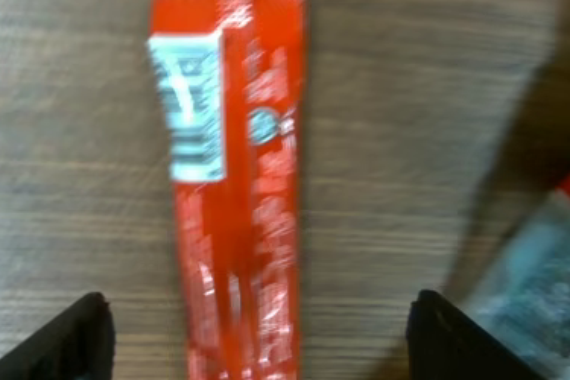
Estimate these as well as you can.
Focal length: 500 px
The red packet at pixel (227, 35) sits 0.110 meters from the camera.
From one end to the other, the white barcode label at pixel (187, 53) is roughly 0.033 meters.
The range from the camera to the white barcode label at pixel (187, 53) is 0.110 meters.
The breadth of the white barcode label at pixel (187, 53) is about 0.013 meters.
